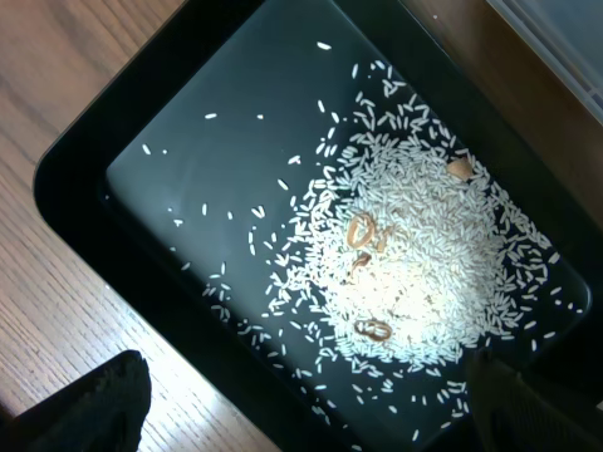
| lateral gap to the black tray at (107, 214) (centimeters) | left 11.1 |
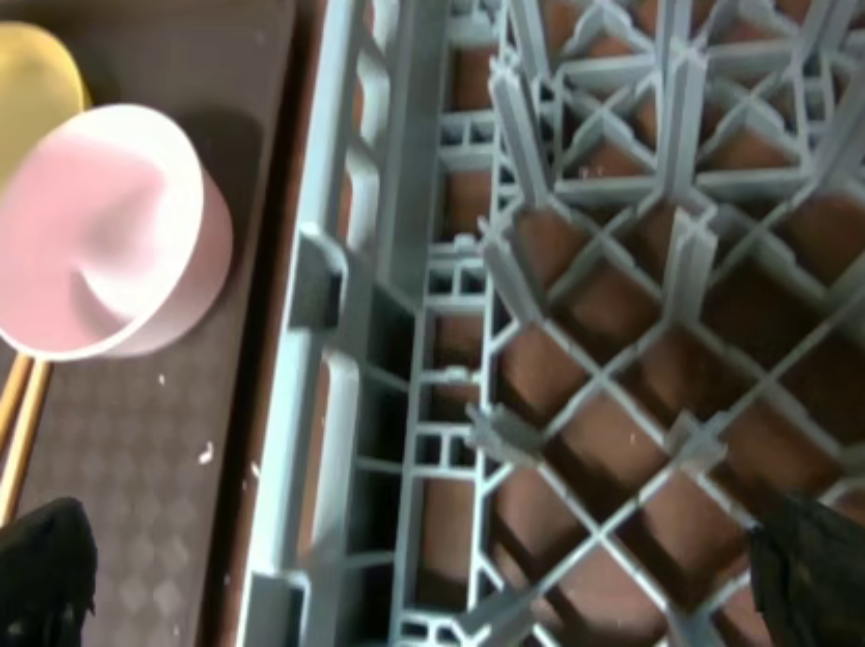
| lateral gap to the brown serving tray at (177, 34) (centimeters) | left 13.6 |
